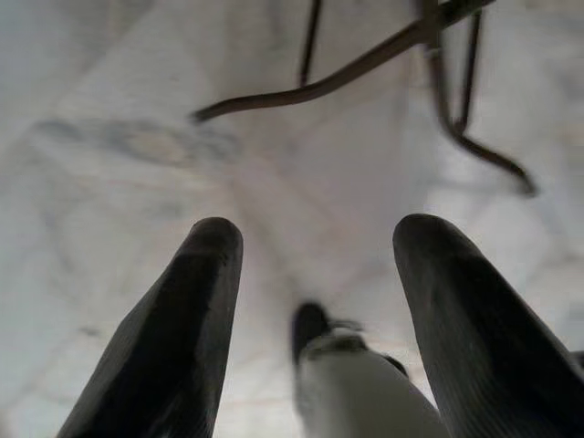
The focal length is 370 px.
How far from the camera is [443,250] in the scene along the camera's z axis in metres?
0.080

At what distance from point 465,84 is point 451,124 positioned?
19.9cm

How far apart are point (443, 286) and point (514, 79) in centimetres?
96.3

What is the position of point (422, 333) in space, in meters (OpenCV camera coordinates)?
(0.030, 0.026, 0.085)

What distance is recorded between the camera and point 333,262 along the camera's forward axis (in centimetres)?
64.6

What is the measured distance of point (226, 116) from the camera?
0.676 meters

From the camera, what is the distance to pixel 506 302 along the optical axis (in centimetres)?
6.4

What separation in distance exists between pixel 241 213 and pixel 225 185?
5.5 cm

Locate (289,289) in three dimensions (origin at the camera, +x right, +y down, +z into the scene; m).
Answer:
(-0.008, 0.118, 0.638)

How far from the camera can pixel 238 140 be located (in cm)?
66.3

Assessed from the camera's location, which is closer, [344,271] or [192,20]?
[344,271]

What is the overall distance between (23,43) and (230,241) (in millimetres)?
1036

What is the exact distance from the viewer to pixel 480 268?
7.1 cm

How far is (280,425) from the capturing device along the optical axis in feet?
2.013

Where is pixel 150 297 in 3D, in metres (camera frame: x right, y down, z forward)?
(-0.026, 0.014, 0.068)

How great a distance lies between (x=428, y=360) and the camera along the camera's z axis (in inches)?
3.21

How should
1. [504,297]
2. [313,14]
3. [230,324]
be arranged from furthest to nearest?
[313,14], [230,324], [504,297]

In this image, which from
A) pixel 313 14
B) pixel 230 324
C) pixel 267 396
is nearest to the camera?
pixel 230 324

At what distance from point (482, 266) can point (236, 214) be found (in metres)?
0.587

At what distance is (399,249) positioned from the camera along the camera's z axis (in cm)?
10.1

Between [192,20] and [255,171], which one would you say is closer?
[255,171]

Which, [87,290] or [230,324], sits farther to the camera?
[87,290]

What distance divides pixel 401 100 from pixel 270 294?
1.470 ft
